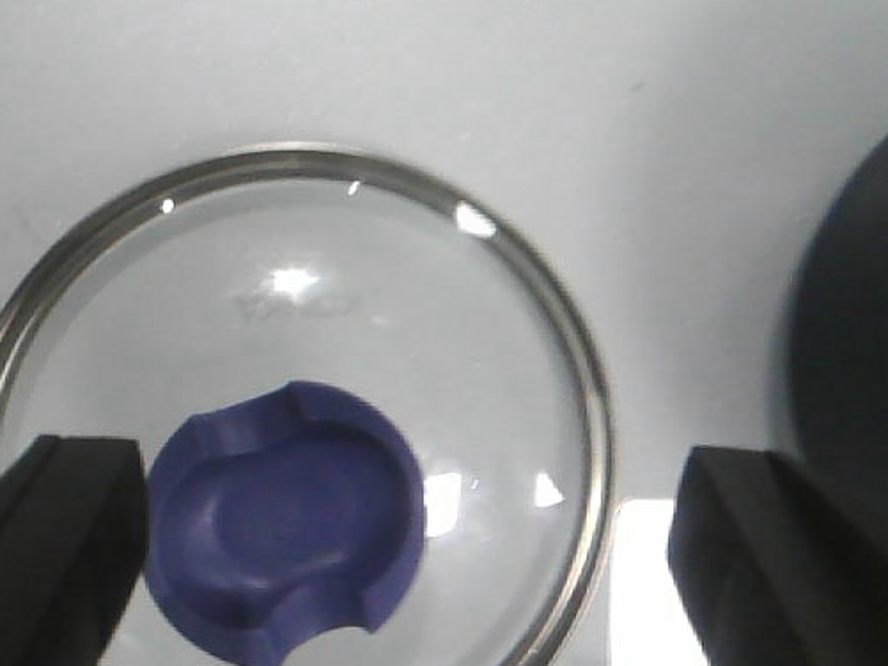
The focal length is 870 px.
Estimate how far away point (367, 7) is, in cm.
23.6
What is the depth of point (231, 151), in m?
0.234
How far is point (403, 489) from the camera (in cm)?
18.6
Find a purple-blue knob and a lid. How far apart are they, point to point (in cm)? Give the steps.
Purple-blue knob: pixel (286, 528), depth: about 18.9 cm
Lid: pixel (286, 305), depth: about 23.7 cm
Difference in the image plane: about 4.9 cm
Depth difference = 23.7 - 18.9 = 4.8 cm
Total distance = sqrt(difference in the image plane^2 + depth difference^2) = sqrt(4.9^2 + 4.8^2) = 6.9 cm
